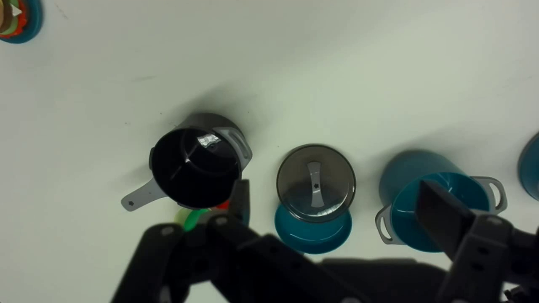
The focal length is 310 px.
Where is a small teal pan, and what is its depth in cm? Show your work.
Pixel: (313, 237)
Edge pixels: (275, 227), (349, 234)
Apparent size = sqrt((349 - 275)^2 + (234 - 227)^2) = 74 px
True size: about 11.2 cm
Depth = focal length * true size / apparent size = 310 * 11.2 / 74 = 46.9 cm
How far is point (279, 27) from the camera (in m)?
0.393
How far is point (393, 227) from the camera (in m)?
0.397
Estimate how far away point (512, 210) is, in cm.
44.9
